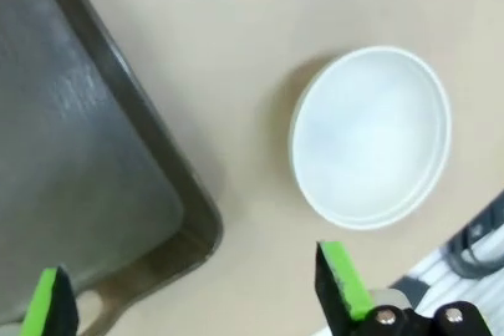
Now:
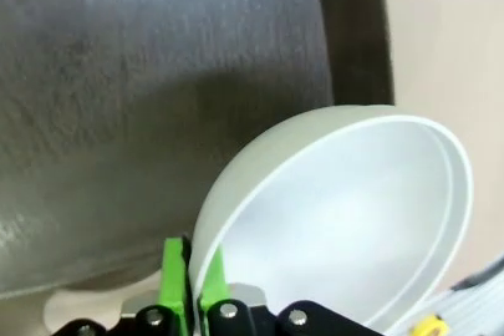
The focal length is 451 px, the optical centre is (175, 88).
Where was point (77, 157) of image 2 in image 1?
out of view
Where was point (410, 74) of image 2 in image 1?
[216, 118]
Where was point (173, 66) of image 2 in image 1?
[31, 161]
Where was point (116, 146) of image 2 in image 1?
[16, 216]
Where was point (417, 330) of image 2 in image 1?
hidden
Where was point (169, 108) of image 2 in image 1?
[39, 187]
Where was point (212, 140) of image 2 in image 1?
[74, 201]
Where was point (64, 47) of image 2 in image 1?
out of view
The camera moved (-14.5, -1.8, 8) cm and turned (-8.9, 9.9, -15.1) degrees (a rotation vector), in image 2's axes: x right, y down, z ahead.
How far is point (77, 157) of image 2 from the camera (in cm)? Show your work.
In image 1: out of view, so can't triangulate
Estimated depth ≈ 18.9 cm
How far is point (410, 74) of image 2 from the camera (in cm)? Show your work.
In image 1: (216, 118)
Lens distortion: too large to triangulate
Estimated depth ≈ 21.2 cm
